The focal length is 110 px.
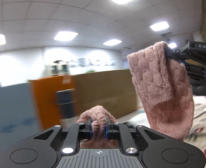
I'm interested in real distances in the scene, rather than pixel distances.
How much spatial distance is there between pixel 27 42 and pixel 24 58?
60.3 centimetres

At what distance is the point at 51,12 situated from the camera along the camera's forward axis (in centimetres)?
184.6

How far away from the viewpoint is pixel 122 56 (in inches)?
247.19

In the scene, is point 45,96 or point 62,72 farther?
point 62,72

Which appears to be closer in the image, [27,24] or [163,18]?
[27,24]

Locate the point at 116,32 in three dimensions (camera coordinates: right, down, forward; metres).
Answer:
(0.509, -1.947, 3.710)

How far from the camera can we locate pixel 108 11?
2.306 m

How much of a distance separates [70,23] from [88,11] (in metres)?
0.645

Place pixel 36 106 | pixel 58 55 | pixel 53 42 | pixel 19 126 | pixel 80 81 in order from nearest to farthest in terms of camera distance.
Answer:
pixel 19 126 → pixel 36 106 → pixel 80 81 → pixel 53 42 → pixel 58 55

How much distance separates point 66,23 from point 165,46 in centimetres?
305.5

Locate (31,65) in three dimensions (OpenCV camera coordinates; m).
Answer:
(-2.517, -0.678, 3.168)

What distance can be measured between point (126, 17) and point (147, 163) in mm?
3349

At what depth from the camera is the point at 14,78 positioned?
2726 millimetres

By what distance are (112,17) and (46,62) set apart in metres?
2.734

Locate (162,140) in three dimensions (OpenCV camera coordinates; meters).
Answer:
(0.044, 0.040, 0.063)

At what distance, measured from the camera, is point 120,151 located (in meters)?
0.058

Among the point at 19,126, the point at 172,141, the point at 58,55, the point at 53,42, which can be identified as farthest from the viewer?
the point at 58,55

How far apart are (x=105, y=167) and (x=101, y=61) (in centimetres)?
536.8

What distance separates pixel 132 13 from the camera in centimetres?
248.9

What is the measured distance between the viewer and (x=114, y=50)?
5966 mm

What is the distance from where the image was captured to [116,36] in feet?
13.658

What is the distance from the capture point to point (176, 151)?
0.157 feet

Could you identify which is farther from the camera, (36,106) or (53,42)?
(53,42)
